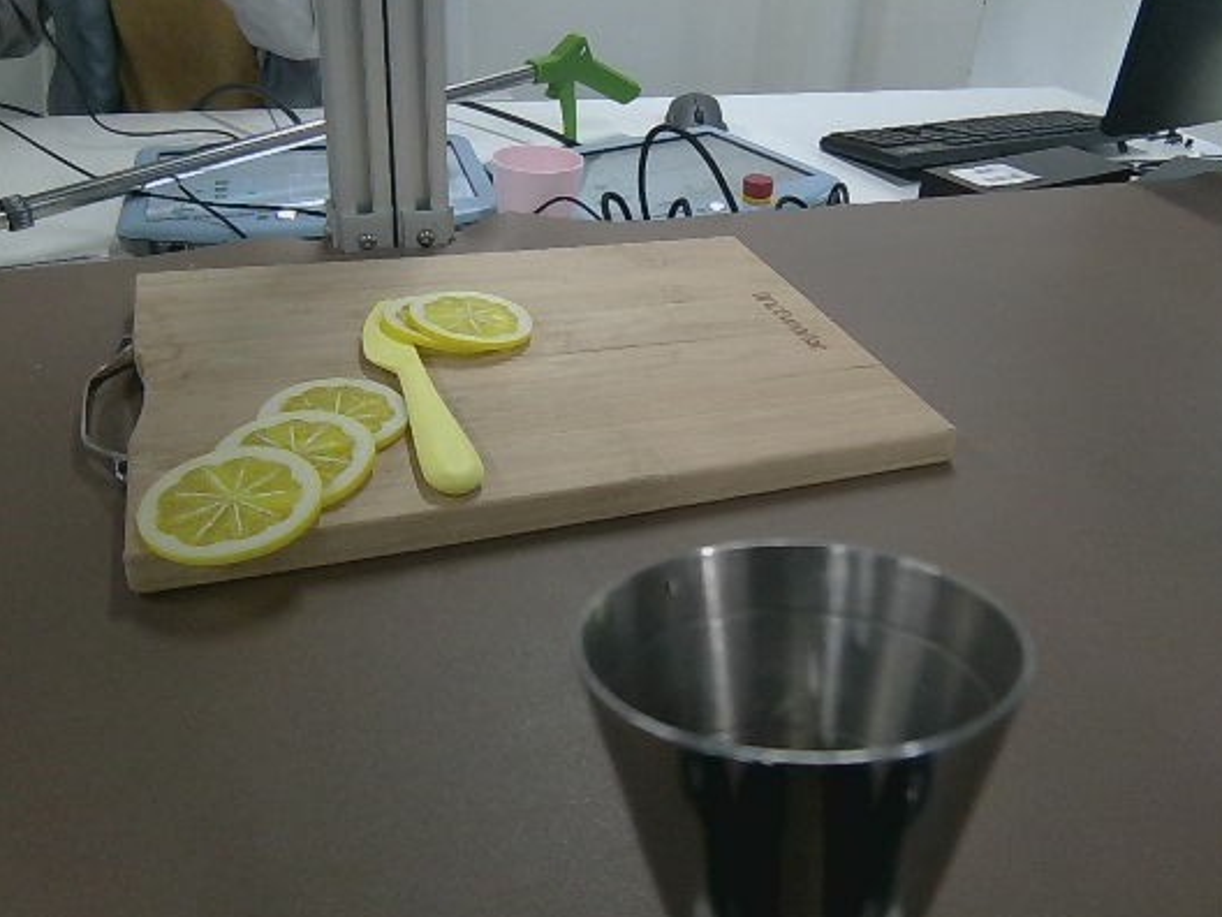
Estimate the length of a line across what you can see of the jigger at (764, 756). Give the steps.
Real size ≈ 3.7 cm
Edges: (612, 756), (994, 756)
Size in the image = 994 - 612 = 382 px
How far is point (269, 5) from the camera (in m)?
1.081
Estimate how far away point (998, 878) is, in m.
0.292
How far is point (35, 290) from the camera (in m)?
0.547
